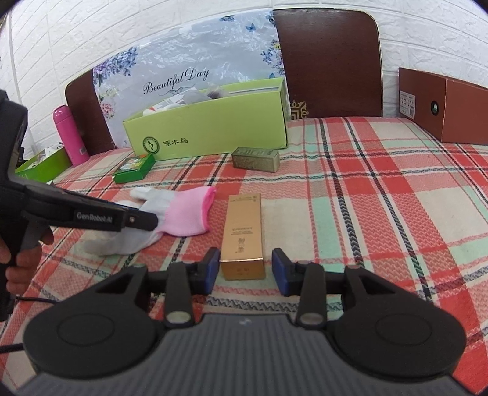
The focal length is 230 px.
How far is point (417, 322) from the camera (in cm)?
4.3
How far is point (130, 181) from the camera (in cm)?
34.3
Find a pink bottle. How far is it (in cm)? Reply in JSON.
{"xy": [68, 134], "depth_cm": 50.6}
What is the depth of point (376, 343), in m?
0.041
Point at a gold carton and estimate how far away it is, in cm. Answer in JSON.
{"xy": [244, 228], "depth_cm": 17.6}
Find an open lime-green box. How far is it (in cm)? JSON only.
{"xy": [213, 134], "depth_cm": 33.8}
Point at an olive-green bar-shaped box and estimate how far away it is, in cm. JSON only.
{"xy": [256, 159], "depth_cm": 28.8}
